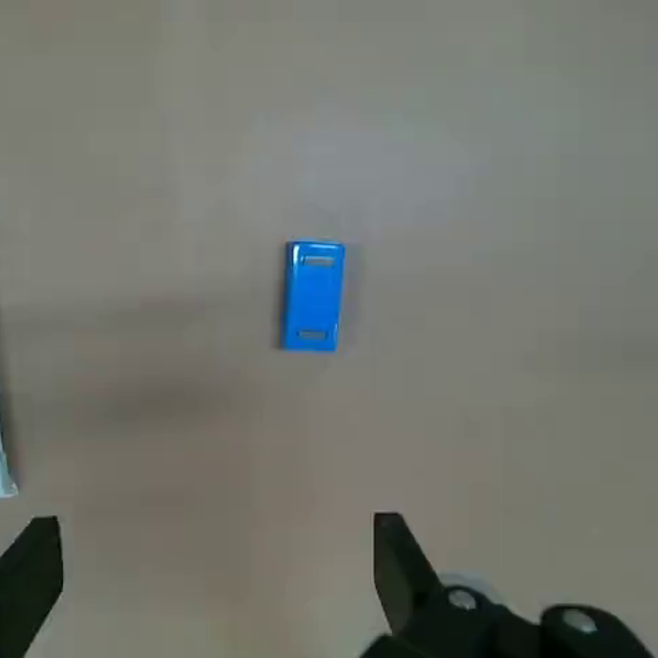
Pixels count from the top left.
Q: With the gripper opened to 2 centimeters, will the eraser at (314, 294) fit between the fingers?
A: No.
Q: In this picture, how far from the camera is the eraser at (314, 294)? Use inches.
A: 20.4 inches.
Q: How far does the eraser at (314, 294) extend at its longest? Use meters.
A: 0.108 meters.
